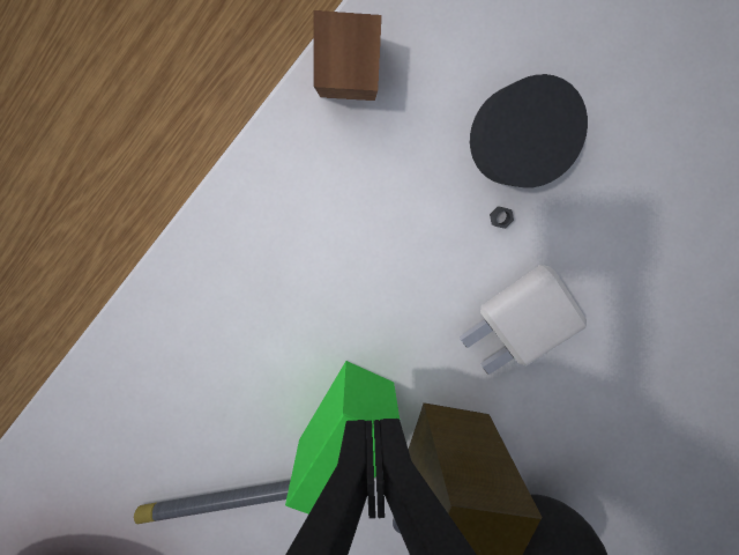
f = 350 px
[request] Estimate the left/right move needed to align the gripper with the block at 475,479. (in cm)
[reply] About 4.9cm right, I think.
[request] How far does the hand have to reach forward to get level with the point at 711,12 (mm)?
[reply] 61mm forward.
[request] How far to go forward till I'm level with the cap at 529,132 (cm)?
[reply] 4.3cm more.
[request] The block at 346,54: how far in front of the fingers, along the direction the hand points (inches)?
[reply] Still 1.4in.
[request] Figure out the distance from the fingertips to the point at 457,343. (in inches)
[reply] roughly 3.2in
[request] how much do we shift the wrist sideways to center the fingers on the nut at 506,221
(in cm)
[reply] 6.8cm right or so.
